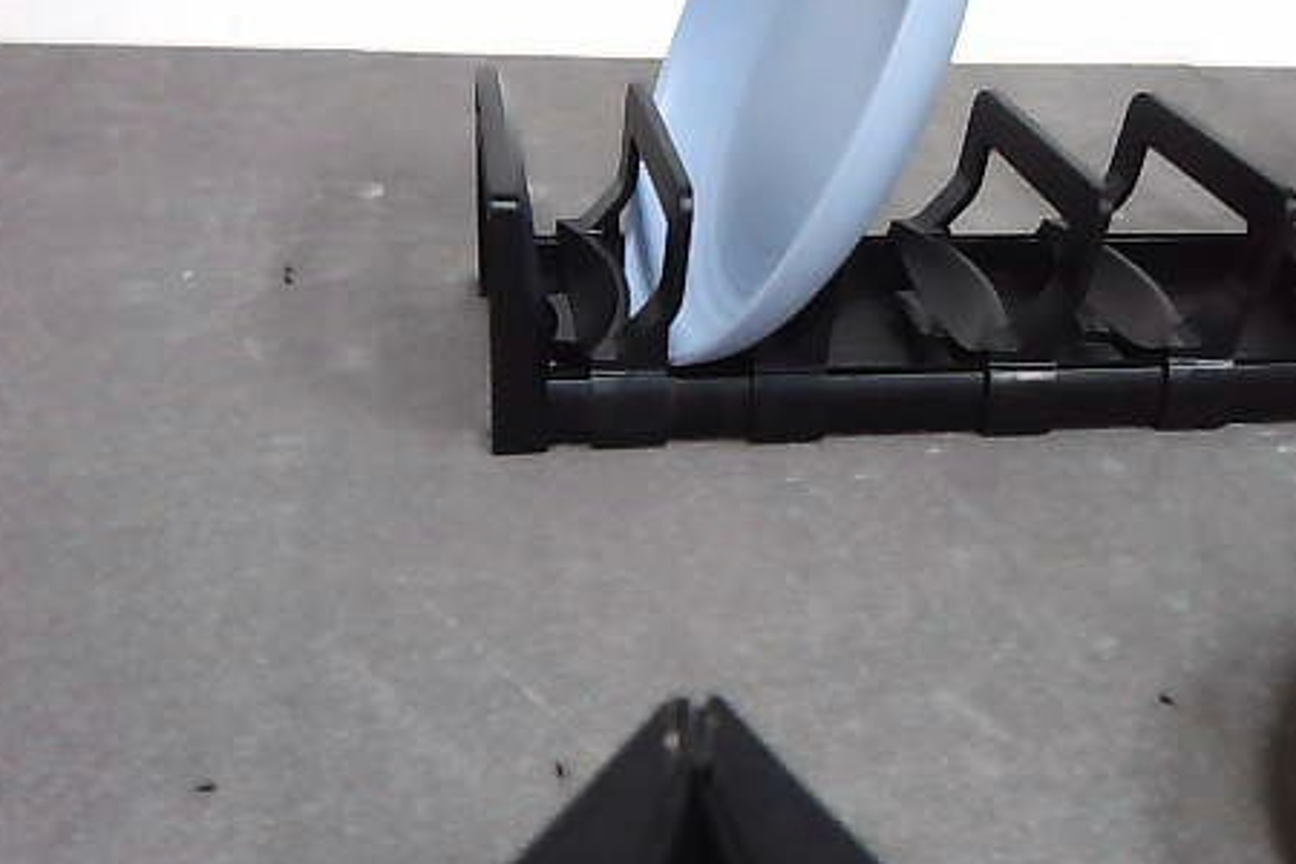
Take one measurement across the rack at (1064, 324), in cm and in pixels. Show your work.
Physical span ~ 10.2 cm
Edge pixels: (1031, 122), (1037, 430)
Apparent span = sqrt((1037 - 1031)**2 + (430 - 122)**2) = 308 px
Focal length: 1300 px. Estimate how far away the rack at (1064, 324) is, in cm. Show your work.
Depth = focal length * physical span / apparent span = 1300 * 10.2 / 308 = 43.1 cm
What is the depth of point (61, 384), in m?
0.390
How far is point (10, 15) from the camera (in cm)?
64.5
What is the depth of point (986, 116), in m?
0.458
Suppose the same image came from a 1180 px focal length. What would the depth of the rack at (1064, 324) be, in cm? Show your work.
Depth = focal length * physical span / apparent span = 1180 * 10.2 / 308 = 39.1 cm
